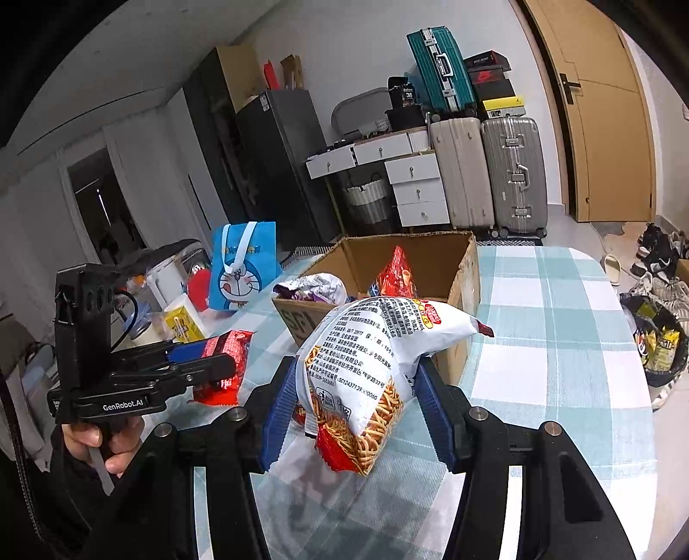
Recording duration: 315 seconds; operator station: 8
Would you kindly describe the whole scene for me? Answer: A black gripper with blue pads holds a mostly white snack bag in front of an open cardboard box on a table with a checked cloth. On the left, a hand holds a second gripper near a red packet, with a blue cartoon bag behind it. Suitcases, white drawers and a wooden door are in the background.
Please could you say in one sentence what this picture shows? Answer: It shows two hand-held or robotic grippers handling snack packets around a cardboard box on a checked tablecloth in a cluttered room.
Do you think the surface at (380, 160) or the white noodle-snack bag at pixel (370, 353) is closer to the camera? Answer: the white noodle-snack bag at pixel (370, 353)
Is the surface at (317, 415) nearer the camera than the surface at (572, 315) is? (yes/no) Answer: yes
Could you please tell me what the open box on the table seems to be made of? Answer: Brown cardboard
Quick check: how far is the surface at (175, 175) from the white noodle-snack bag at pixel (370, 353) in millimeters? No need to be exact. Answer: approx. 3623 millimeters
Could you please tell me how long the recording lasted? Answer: The recording lasted 315 seconds.
